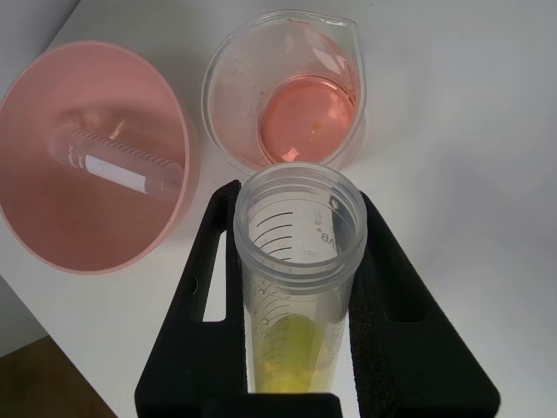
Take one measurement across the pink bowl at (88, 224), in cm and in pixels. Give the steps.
Actual span ≈ 14.6 cm
Edges: (8, 226), (171, 90)
Span in the image = √((171 − 8)² + (226 − 90)²) = 212 px
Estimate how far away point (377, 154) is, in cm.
29.0
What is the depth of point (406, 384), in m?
0.07
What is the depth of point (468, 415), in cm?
6.4
